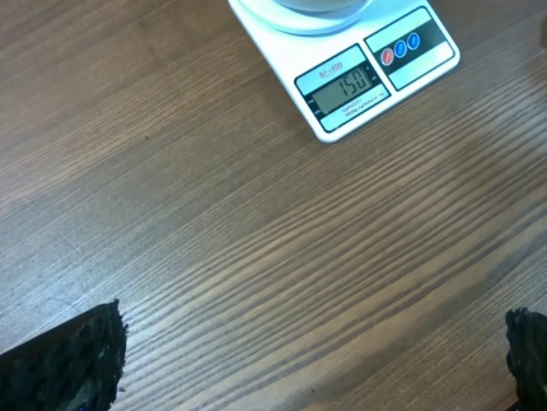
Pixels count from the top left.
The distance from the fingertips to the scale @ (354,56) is 29.7 cm.
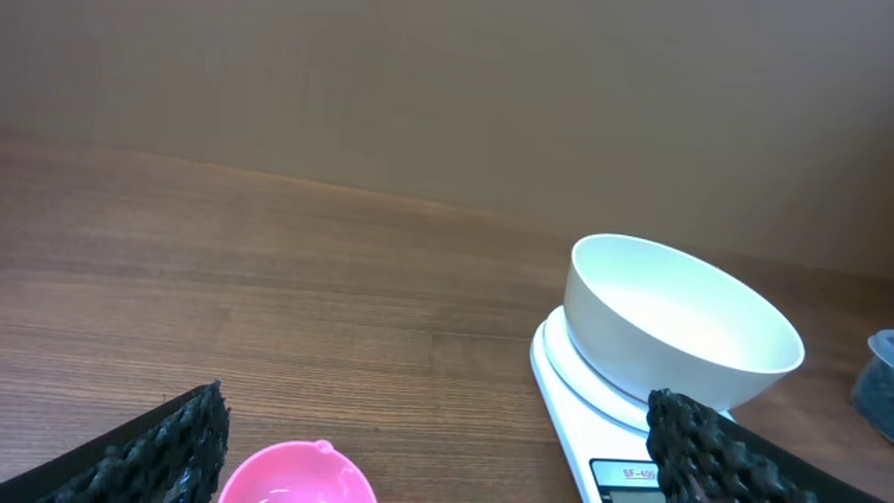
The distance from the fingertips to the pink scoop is 16.8 cm.
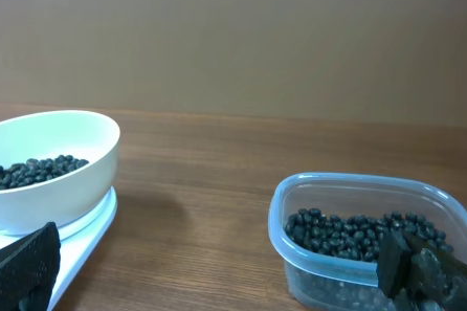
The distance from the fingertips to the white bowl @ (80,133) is 36.2 cm.
